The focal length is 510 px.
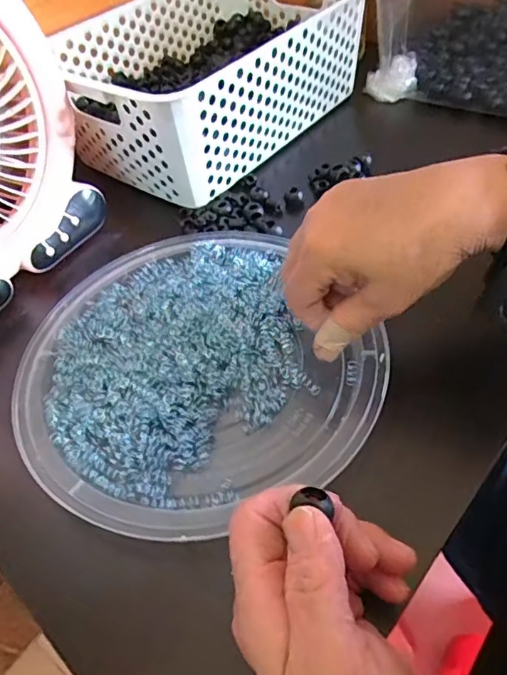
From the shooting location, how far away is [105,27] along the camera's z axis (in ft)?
1.673

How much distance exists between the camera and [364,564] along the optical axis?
0.217 meters

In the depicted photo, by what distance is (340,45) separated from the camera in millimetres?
503

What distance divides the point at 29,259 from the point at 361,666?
0.364 metres

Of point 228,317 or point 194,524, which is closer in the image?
point 194,524

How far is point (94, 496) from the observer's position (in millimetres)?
285

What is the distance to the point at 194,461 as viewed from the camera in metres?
0.299

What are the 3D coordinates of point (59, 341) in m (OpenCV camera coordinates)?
(-0.135, 0.002, 0.360)

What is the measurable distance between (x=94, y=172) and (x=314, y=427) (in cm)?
37.0

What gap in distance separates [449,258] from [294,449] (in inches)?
5.40

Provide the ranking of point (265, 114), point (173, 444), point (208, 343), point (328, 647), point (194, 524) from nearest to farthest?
point (328, 647) → point (194, 524) → point (173, 444) → point (208, 343) → point (265, 114)

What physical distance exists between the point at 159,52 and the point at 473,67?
1.169 feet

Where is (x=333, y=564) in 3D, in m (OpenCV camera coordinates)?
(0.029, 0.083, 0.188)

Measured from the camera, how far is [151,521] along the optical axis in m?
0.274

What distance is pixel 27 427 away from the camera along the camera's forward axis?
31.7 cm

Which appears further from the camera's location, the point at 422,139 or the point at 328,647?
the point at 422,139

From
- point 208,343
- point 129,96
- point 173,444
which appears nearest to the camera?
point 173,444

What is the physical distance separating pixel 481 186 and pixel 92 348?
10.27 inches

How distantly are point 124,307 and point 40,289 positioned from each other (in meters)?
0.101

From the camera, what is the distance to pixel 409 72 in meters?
0.551

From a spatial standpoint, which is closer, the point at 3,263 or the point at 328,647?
the point at 328,647

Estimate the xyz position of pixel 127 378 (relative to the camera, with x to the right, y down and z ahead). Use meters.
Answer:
(-0.081, 0.026, 0.329)

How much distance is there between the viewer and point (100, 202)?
1.471 feet
